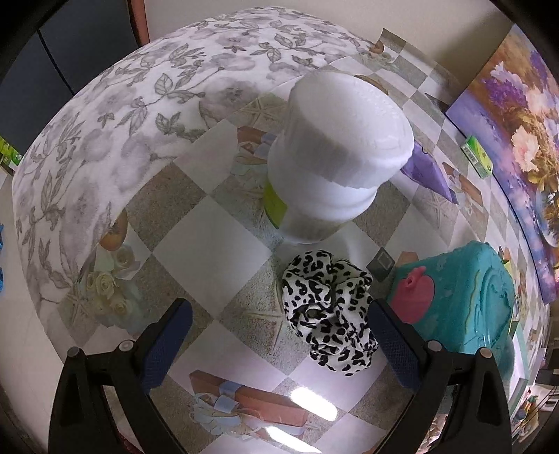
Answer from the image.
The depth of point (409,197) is 18 cm.
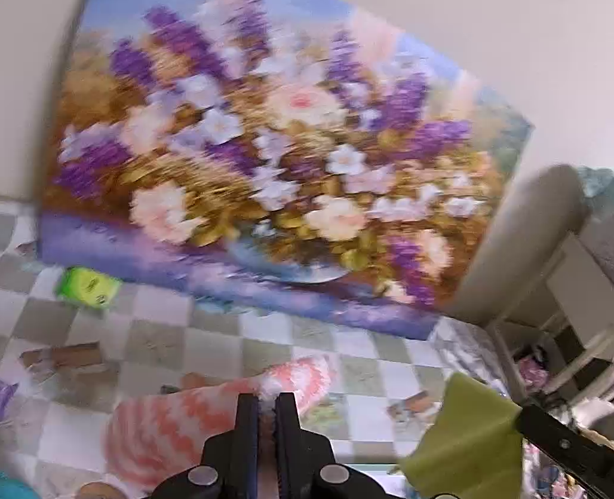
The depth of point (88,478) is 23 cm.
